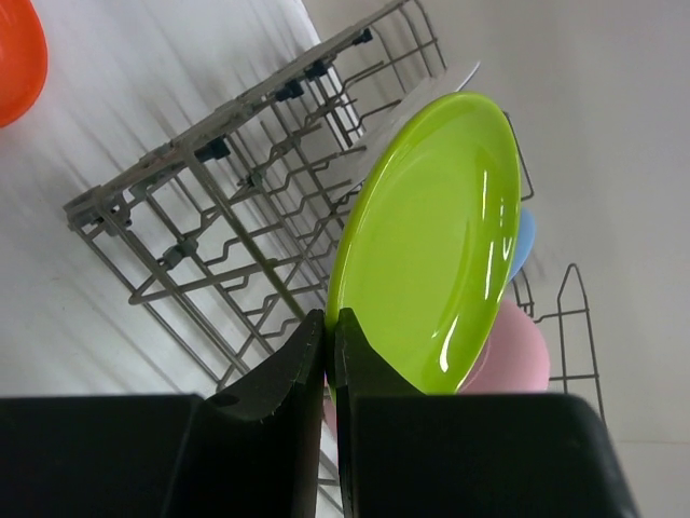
distance camera pixel (474, 377)
0.308 m.
distance camera pixel (32, 82)
0.262 m.
distance camera pixel (305, 85)
0.498 m.
distance camera pixel (178, 363)
0.322 m.
distance camera pixel (83, 369)
0.267 m.
distance camera pixel (604, 389)
0.757 m.
How far is pixel (522, 339) from where the picture was taken?
0.328 m.
Pixel (474, 377) from pixel (522, 339), distance?
0.053 m.
